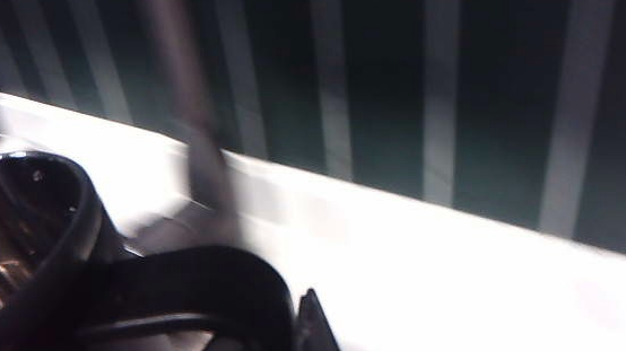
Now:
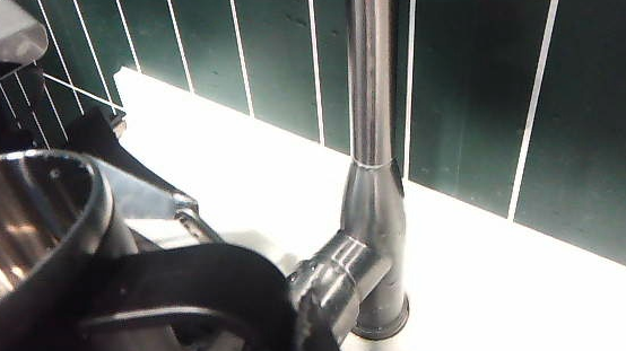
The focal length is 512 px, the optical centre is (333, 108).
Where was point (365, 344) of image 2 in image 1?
hidden
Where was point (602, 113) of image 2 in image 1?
[381, 74]
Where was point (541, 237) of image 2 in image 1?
[366, 194]
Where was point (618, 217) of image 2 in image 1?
[412, 163]
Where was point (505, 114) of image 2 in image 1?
[318, 87]
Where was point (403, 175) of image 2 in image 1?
[256, 158]
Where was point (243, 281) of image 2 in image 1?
on the gripper
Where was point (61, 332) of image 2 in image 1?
on the gripper
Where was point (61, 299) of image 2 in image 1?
on the gripper
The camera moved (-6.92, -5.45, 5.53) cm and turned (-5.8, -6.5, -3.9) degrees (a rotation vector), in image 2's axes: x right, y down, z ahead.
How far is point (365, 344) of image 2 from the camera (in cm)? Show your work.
In image 1: hidden, so can't triangulate
Depth ≈ 34.1 cm
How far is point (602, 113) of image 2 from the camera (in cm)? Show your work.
In image 1: (381, 74)
Lens distortion: small
With the camera's turn undone = (381, 74) rotated by (5.8, 6.5, 3.9) degrees = (445, 26)
Disparity in x = 445 − 602 = -157 px
Pixels from centre = 445 − 333 = 112 px
Depth = (focal length × move right − pixels from centre × move ahead) / disparity = (512 × (-6.92) − 112 × 5.53) / (-157) = (-3543.04 − 619.36) / (-157) = -4162.4 / (-157) = 26.5 cm
